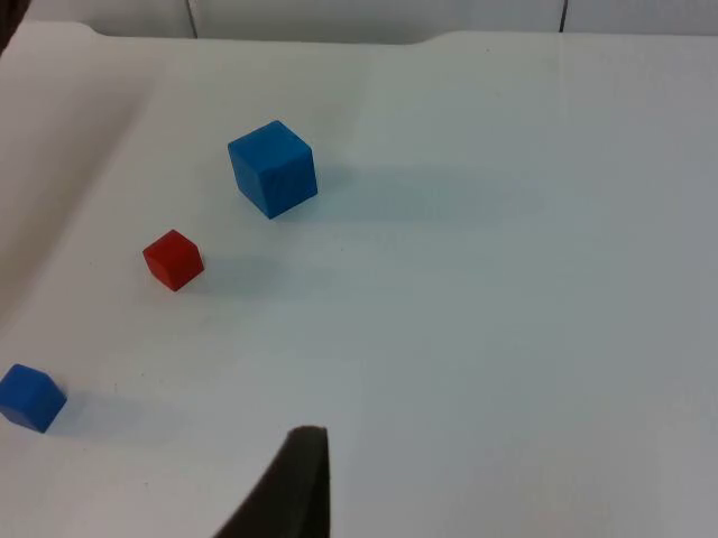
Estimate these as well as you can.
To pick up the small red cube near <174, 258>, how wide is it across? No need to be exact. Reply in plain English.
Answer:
The width across the small red cube near <174, 258> works out to 4 centimeters.
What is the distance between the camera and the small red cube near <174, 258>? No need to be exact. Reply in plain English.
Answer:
The estimated depth of the small red cube near <174, 258> from the camera is 50 centimeters.
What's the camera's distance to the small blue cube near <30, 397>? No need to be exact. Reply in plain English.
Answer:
The z-distance from the camera to the small blue cube near <30, 397> is 43 centimeters.
